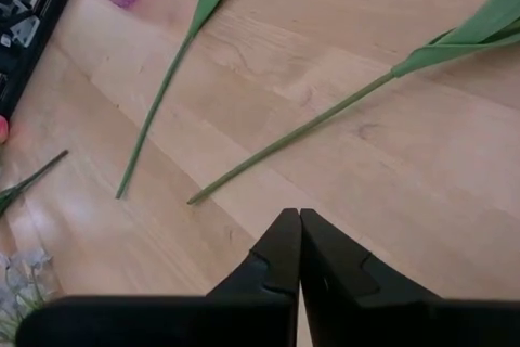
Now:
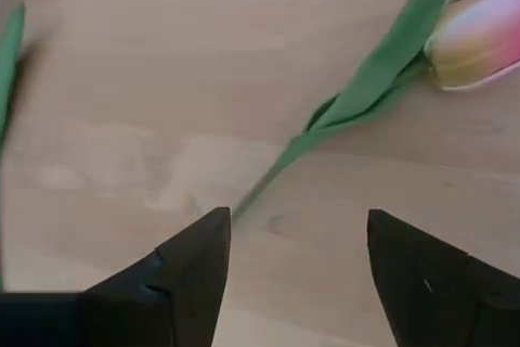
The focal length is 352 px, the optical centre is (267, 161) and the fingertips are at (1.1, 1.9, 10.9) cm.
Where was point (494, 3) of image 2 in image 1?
out of view
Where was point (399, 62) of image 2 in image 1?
out of view
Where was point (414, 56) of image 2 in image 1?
out of view
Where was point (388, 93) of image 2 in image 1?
[513, 32]
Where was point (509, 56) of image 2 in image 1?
out of view
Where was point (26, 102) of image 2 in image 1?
[232, 2]
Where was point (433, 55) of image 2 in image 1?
out of view
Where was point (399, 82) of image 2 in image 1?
out of view
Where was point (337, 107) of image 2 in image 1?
[460, 29]
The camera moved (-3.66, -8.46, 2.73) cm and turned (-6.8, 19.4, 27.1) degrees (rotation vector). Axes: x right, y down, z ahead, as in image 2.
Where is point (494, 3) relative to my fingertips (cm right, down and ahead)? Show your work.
Same point in image 1: out of view, so can't triangulate
Depth by eye ≈ 12.1 cm
Right of the camera = (x − centre x) × depth ÷ focal length = (494 − 267) × 12.1 ÷ 352 = 7.8 cm
Down from the camera = (y − centre y) × depth ÷ focal length = (3 − 161) × 12.1 ÷ 352 = -5.4 cm
Offset = (right, down, depth) − fingertips = (7.8, -5.4, 12.1) − (1.1, 1.9, 10.9) = (6.7, -7.3, 1.2) cm
Between the fingers? no
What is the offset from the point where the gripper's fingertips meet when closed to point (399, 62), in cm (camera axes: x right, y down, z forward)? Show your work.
Same point in image 1: out of view, so can't triangulate
Depth by eye ≈ 13.4 cm
Right of the camera = (x − centre x) × depth ÷ focal length = (399 − 267) × 13.4 ÷ 352 = 5.0 cm
Down from the camera = (y − centre y) × depth ÷ focal length = (62 − 161) × 13.4 ÷ 352 = -3.8 cm
Offset = (right, down, depth) − fingertips = (5.0, -3.8, 13.4) − (1.1, 1.9, 10.9) = (3.9, -5.7, 2.5) cm
Between the fingers? no
